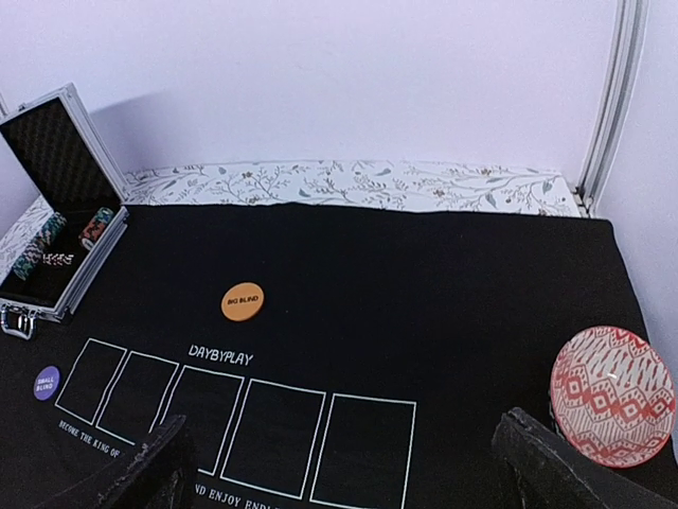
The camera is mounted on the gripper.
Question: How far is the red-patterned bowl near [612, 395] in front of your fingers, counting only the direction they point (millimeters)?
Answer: 95 mm or so.

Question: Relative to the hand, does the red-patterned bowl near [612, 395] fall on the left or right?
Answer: From what I can see, right.

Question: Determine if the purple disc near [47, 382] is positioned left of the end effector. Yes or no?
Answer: Yes

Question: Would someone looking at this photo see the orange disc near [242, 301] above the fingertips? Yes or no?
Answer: Yes.

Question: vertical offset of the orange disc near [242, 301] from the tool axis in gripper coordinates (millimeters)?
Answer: The up/down move of the end effector in its own frame that lines it up with the orange disc near [242, 301] is 118 mm down.

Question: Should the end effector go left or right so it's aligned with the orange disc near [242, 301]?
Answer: I'm going with left.

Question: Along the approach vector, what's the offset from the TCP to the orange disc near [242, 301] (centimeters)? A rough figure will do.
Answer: Still 25 cm.

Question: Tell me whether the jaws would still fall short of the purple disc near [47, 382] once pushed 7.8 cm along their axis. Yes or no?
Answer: Yes

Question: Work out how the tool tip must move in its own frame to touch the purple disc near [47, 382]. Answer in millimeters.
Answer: In the end effector's own frame, reaching the purple disc near [47, 382] takes a move of 351 mm to the left, 186 mm down and 156 mm forward.

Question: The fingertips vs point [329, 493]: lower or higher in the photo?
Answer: In the photo, the fingertips appear higher than point [329, 493].

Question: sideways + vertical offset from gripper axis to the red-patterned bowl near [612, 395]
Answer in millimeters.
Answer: It's 233 mm to the right and 122 mm down.

